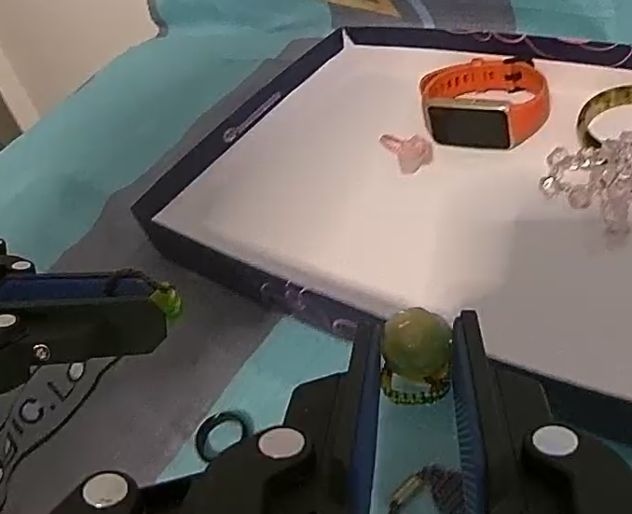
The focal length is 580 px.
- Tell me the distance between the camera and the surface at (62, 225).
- 0.354 m
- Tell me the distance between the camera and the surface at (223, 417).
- 0.214 m
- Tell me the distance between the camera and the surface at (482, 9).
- 0.352 m
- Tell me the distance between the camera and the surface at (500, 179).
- 0.247 m
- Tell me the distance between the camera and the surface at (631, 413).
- 0.133 m
